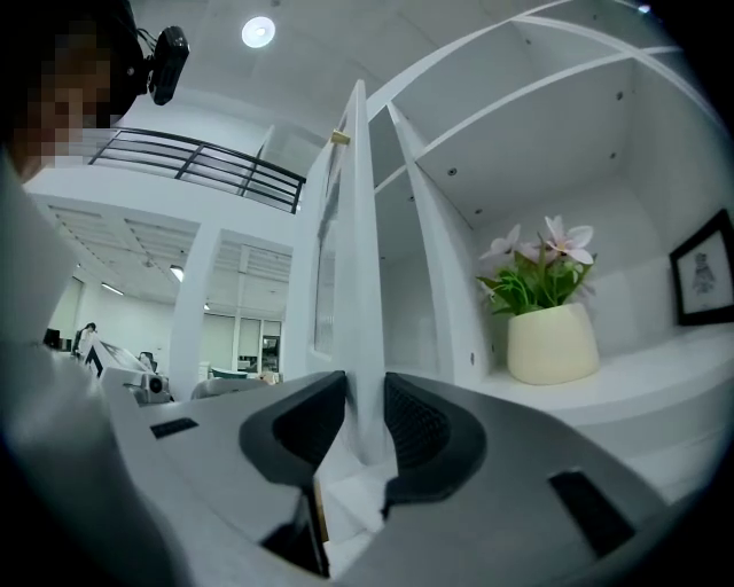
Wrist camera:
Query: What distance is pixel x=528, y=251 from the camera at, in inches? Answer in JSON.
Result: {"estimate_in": 6.9}
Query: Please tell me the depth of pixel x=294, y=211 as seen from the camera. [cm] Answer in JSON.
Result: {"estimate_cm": 205.5}
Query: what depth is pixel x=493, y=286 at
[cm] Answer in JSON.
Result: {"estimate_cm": 22.4}
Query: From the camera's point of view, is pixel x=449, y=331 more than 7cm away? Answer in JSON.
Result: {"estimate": true}
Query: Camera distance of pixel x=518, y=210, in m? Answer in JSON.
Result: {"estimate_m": 0.270}
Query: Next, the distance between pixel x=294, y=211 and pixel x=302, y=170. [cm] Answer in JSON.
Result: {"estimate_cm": 191.1}
